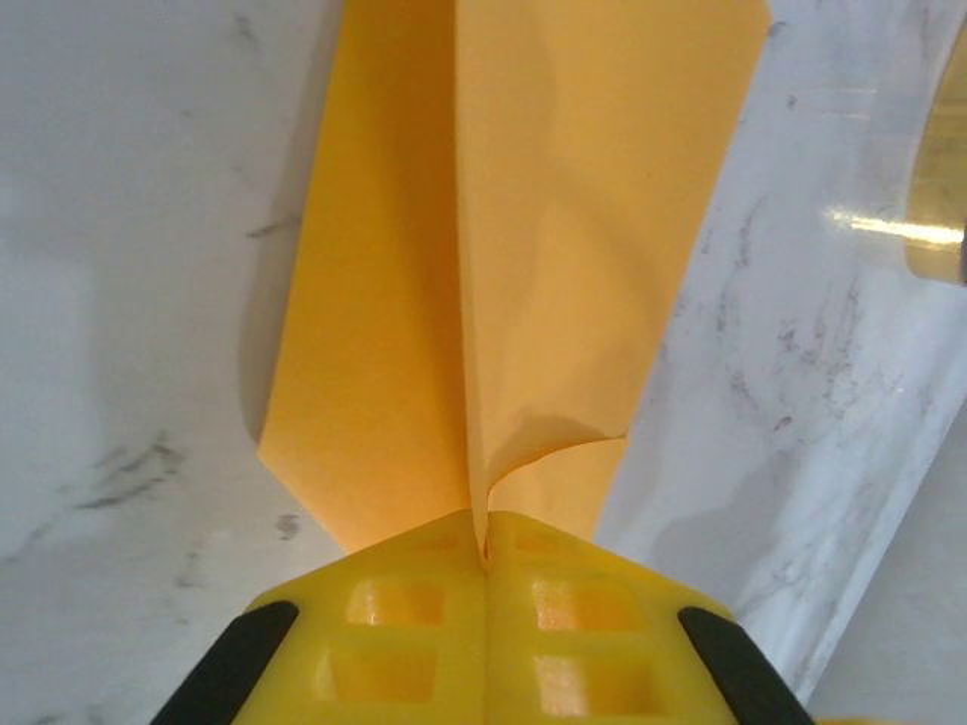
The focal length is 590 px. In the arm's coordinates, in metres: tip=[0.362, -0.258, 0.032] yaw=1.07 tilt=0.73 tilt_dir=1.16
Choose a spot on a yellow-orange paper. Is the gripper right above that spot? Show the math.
Yellow-orange paper: at (519, 157)
Spot straight below the gripper: (422, 491)
Gap right in the picture ≈ 0.023 m
Gap up in the picture ≈ 0.056 m
Picture right, in the arm's axes = (cos(yaw), sin(yaw)) = (cos(1.07), sin(1.07)) = (0.480, 0.877)
Picture up, in the arm's axes = (-sin(yaw), cos(yaw)) = (-0.877, 0.480)
Move = gap right × picture right + gap up × picture up = 0.023 × (0.480, 0.877) + 0.056 × (-0.877, 0.480) = (-0.038, 0.047) m
Goal = tip + move = (0.362, -0.258) + (-0.038, 0.047) = (0.324, -0.211) m
Length of the move = √((-0.038)² + 0.047²) = 0.060 m
Lined up (within 0.02 m)? 0.060 ≥ 0.02, so no
